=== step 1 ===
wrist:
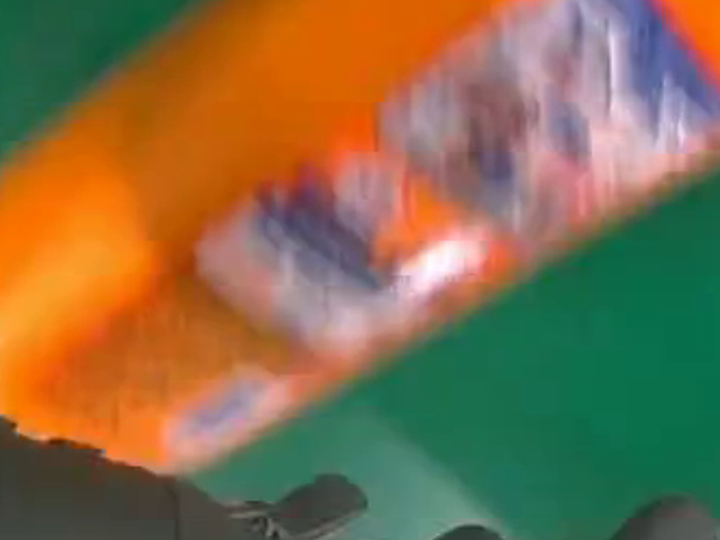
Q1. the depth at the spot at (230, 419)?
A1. 9.2 inches

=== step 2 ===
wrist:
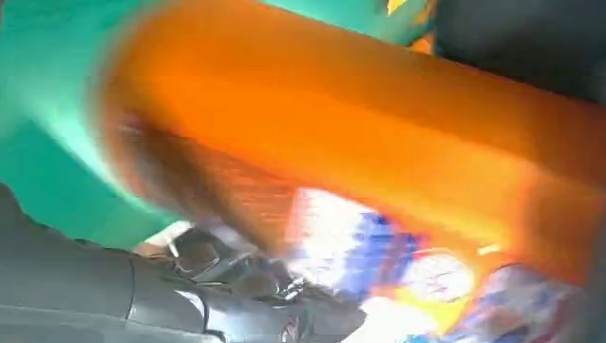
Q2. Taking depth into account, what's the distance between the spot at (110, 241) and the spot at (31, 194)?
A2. 11.4 inches

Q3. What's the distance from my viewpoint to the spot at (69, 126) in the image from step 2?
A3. 13.9 inches

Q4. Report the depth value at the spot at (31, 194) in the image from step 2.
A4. 16.0 inches

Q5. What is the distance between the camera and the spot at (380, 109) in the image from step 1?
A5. 6.9 inches

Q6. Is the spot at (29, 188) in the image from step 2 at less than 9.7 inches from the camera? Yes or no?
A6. no

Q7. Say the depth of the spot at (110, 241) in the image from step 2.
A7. 26.6 inches

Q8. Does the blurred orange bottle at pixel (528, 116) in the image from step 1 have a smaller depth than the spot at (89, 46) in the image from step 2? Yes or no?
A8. yes

